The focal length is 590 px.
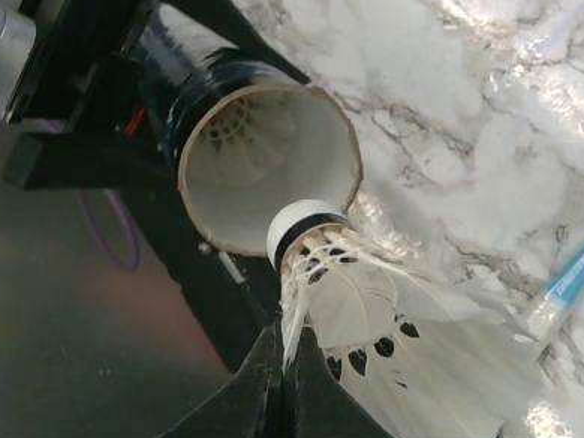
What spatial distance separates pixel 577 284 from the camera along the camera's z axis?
0.369m

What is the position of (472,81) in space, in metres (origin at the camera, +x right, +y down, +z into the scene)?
(0.133, -0.100, 0.432)

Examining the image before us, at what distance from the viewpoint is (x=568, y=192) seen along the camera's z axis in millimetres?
392

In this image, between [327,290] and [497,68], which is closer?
[327,290]

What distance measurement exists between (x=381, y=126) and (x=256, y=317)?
7.48 inches

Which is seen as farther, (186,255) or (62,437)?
(62,437)

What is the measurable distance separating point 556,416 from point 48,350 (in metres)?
0.506

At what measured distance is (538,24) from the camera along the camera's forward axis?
0.413 meters

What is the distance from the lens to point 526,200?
0.405 m

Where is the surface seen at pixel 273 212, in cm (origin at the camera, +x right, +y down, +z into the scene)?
(-0.7, -0.2, 22.6)

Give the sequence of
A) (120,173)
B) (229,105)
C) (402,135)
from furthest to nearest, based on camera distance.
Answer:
(402,135) → (120,173) → (229,105)

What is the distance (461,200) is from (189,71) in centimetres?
24.2

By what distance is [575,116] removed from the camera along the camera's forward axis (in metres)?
0.395

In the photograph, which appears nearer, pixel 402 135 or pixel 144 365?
pixel 402 135

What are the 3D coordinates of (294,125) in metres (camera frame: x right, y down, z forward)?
(0.001, -0.034, 0.220)

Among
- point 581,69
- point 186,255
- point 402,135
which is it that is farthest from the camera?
point 186,255

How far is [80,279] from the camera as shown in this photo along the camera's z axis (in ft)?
2.019

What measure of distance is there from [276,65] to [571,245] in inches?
9.42

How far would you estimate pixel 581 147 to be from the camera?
1.282 ft

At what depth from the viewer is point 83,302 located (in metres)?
0.610

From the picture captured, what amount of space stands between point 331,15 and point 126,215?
0.272 metres

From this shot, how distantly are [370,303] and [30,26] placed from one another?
0.127 m

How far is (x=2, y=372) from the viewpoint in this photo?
66.8cm
